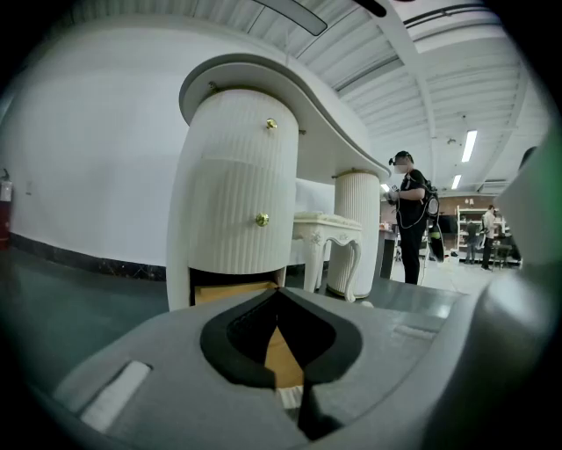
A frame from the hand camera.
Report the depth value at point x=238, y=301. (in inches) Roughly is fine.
Around 3 in.
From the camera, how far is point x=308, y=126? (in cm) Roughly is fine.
Around 42 cm.
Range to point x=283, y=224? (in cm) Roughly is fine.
Around 31 cm.
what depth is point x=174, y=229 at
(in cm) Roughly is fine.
Around 25 cm.
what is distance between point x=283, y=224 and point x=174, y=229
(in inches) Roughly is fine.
Around 10 in.
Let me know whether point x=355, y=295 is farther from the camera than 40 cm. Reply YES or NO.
YES.
